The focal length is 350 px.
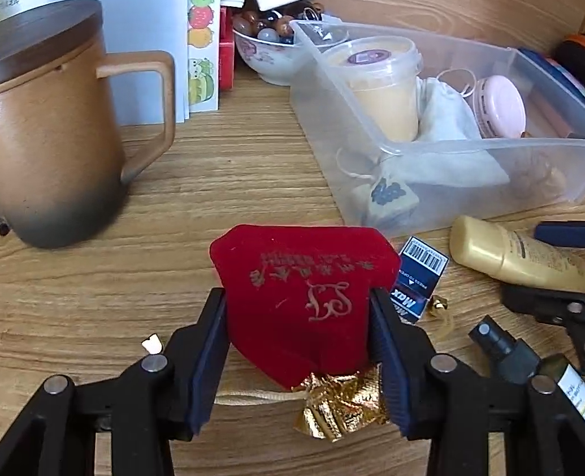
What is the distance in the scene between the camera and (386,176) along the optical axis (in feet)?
0.48

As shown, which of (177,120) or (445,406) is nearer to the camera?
(445,406)

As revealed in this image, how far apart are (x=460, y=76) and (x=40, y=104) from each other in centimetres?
31.8

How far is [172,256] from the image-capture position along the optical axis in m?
0.17

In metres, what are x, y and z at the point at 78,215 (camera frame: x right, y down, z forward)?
(-0.109, -0.009, 0.153)

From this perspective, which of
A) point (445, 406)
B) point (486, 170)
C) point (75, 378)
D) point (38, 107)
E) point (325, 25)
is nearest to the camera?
point (445, 406)

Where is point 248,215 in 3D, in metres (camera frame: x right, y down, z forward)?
(-0.025, -0.012, 0.197)

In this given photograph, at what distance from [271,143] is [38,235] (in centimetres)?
16.6

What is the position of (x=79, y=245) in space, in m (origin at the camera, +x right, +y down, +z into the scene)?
(-0.120, 0.006, 0.170)

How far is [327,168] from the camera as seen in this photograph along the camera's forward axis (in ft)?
0.69

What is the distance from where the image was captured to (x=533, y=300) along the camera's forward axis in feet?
0.51

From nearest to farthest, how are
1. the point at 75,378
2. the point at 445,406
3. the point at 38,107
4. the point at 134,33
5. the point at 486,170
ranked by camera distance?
the point at 445,406 < the point at 38,107 < the point at 75,378 < the point at 486,170 < the point at 134,33

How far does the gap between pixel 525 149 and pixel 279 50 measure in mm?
190

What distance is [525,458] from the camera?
0.05m

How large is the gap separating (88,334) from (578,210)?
1.251ft

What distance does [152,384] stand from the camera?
0.233ft

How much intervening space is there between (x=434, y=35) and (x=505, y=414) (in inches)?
11.63

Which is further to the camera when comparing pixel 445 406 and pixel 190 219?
pixel 190 219

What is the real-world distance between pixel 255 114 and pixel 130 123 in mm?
100

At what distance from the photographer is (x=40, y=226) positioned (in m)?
0.14

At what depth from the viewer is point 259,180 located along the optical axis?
216 mm

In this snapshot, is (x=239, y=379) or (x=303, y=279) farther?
(x=239, y=379)

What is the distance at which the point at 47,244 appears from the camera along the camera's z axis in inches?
6.14
